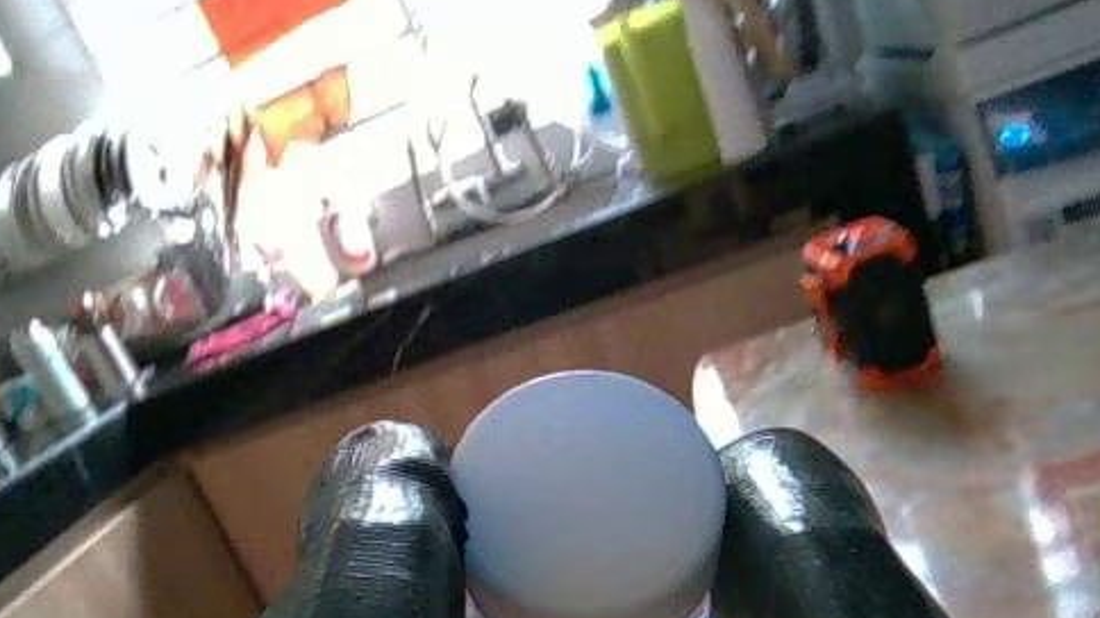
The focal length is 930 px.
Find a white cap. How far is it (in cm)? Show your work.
Pixel: (589, 475)
Endpoints: (468, 535), (722, 498)
Size in the image = √((722 - 468)² + (535 - 498)²) = 257 px
True size ≈ 2.5 cm
Distance from the camera = focal length · true size / size in the image = 930 · 2.5 / 257 = 9.0 cm
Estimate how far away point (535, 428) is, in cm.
9.8
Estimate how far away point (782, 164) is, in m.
0.990
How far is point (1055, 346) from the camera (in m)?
0.570
